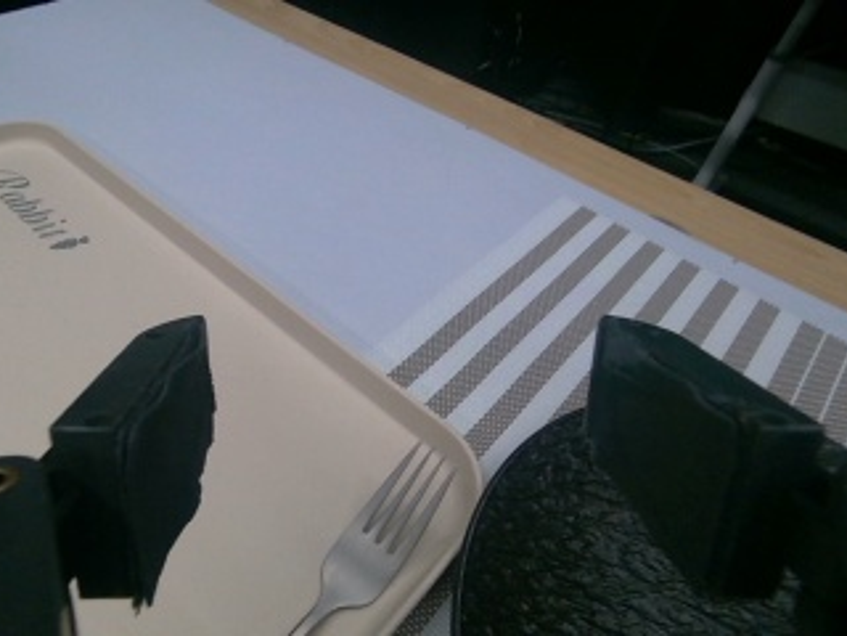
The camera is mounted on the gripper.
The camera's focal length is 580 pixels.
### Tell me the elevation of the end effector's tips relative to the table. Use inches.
The tips are 5.1 in up.

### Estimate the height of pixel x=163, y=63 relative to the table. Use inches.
Its height is 0.0 in.

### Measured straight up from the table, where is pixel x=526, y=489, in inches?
It's 0.8 in up.

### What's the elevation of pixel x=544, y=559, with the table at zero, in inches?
It's 0.6 in up.

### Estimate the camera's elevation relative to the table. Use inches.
The camera is at 8.5 in.

